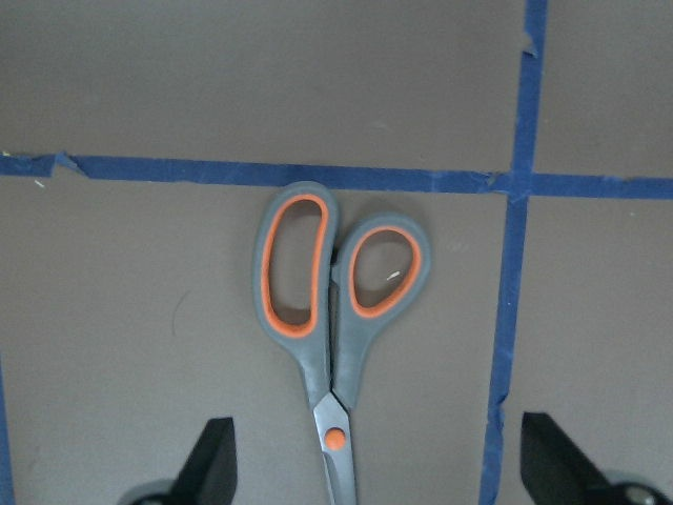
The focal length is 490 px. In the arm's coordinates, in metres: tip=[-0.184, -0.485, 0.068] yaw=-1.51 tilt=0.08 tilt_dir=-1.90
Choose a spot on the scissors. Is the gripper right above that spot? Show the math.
Scissors: pixel (332, 384)
Going straight down, the gripper lands at: (354, 358)
Error right in the image ≈ -0.011 m
Error up in the image ≈ -0.013 m
Image right, in the arm's axes = (cos(yaw), sin(yaw)) = (cos(-1.51), sin(-1.51)) = (0.061, -0.998)
Image up, in the arm's axes = (-sin(yaw), cos(yaw)) = (0.998, 0.061)
Move = error right × image right + error up × image up = -0.011 × (0.061, -0.998) + (-0.013) × (0.998, 0.061) = (-0.014, 0.010) m
Target = tip + move = (-0.184, -0.485) + (-0.014, 0.010) = (-0.198, -0.475) m
Distance to move = √((-0.014)² + 0.010²) = 0.017 m
Lined up (within 0.02 m)? 0.017 < 0.02, so yes
